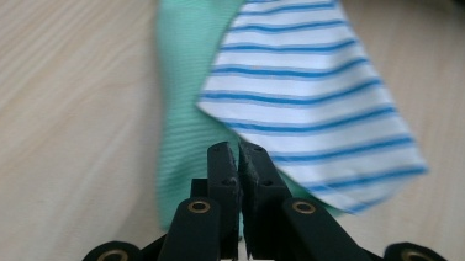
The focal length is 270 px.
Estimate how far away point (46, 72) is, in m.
0.152
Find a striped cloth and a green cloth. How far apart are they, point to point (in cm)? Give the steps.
Striped cloth: pixel (295, 91), depth ≈ 16.3 cm
Green cloth: pixel (194, 21), depth ≈ 17.4 cm
Gap across the image ≈ 7.9 cm
Depth gap = 17.4 − 16.3 = 1.1 cm
Total distance = √(gap across the image² + depth gap²) = √(7.9² + 1.1²) = 8.0 cm
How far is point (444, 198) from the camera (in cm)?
15.4
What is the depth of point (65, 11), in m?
0.169
